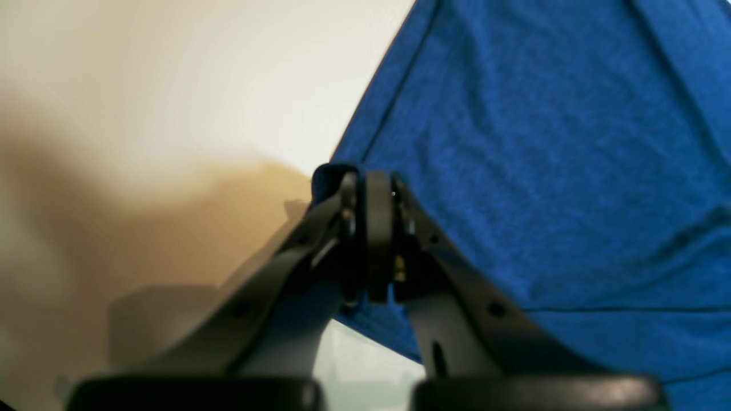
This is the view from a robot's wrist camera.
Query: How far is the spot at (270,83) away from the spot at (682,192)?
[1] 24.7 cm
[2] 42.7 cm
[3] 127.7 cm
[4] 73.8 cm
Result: 1
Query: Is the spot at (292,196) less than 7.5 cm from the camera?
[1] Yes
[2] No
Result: 2
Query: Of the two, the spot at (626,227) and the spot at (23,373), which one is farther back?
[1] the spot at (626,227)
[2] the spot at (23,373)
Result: 1
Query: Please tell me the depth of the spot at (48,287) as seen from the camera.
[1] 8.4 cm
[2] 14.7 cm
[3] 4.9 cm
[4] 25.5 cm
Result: 2
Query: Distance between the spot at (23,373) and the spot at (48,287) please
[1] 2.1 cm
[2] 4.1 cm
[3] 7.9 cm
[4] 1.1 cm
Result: 2
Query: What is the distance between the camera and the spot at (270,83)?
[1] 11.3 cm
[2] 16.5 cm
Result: 2
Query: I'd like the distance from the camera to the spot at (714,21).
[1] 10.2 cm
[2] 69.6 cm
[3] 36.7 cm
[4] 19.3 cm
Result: 4
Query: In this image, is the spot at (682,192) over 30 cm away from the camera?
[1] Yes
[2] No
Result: 2
